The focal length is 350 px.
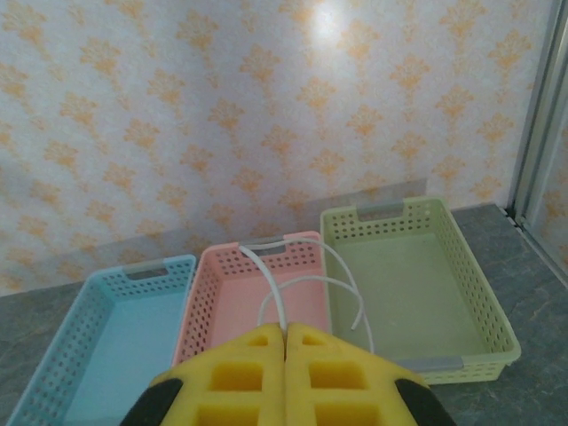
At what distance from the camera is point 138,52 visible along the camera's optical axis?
480 mm

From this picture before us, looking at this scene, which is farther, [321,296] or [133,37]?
[321,296]

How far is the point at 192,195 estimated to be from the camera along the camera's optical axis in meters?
0.63

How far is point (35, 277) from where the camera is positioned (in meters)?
0.74

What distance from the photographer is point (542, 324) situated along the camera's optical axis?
47.2 cm

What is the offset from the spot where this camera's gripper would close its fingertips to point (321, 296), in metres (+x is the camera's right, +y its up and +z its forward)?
(0.057, -0.110, 0.487)

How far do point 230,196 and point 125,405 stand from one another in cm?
36.4

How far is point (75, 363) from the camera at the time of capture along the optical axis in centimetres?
55.0

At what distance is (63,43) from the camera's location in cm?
46.8

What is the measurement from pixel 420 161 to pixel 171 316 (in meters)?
0.52

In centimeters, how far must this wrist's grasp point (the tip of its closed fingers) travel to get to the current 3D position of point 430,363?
35.6

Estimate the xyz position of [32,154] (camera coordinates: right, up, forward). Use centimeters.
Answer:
(-42.2, 9.1, 56.8)

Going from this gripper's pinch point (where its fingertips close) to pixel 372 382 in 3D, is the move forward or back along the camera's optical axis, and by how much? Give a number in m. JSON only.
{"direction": "back", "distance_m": 0.030}

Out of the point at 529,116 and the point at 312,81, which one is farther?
the point at 529,116

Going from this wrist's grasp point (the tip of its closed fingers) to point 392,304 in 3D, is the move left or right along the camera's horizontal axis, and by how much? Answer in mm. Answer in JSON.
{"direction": "right", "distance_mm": 163}

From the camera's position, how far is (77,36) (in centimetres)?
46.4

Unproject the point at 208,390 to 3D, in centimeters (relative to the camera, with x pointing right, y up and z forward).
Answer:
(-1.4, -3.2, 6.1)

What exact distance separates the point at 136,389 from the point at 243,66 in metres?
0.51

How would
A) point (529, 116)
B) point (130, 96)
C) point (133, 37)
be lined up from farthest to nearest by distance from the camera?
point (529, 116)
point (130, 96)
point (133, 37)

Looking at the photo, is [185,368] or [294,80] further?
[294,80]

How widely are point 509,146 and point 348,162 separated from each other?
0.28 metres

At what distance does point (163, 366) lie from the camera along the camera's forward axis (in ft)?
1.78

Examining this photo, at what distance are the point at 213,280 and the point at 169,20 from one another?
411mm

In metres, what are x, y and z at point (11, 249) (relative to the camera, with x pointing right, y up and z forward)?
(-0.555, -0.080, 0.690)

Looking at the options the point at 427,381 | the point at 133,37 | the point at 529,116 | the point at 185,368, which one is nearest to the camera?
the point at 185,368

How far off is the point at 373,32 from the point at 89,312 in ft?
2.10

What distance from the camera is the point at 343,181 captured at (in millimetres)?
630
